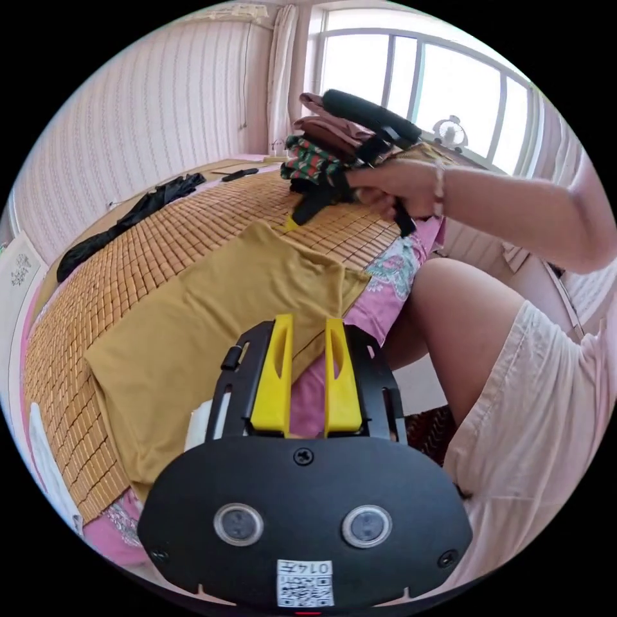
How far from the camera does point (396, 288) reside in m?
0.373

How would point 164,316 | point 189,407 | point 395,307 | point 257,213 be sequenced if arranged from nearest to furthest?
point 189,407 < point 164,316 < point 395,307 < point 257,213

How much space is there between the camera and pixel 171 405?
0.620 feet

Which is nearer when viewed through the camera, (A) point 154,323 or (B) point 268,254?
(A) point 154,323

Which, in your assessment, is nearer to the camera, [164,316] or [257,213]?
[164,316]

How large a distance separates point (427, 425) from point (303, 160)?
35.47 inches

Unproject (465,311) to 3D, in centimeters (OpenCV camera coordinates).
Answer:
(26.8, -0.6, 25.2)

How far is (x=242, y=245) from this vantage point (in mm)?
384

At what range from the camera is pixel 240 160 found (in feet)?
4.091

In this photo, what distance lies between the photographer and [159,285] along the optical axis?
1.044ft

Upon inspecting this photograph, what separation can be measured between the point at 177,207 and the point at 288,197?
0.508 metres

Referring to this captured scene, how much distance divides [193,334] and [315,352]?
0.195m

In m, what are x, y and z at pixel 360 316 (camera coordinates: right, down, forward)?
(0.084, 0.004, 0.310)

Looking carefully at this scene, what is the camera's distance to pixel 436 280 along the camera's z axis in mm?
338

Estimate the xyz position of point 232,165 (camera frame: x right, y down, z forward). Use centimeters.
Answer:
(-66.4, -123.0, 110.9)

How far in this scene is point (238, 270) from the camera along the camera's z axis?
0.337 m

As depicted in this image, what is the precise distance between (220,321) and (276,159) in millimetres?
1539

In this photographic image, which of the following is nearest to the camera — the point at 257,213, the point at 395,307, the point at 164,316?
the point at 164,316

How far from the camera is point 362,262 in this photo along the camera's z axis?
385mm

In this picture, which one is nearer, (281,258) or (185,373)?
(185,373)

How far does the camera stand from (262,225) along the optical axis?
1.322 ft

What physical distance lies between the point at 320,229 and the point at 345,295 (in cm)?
23.6

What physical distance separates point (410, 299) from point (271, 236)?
36.0 cm
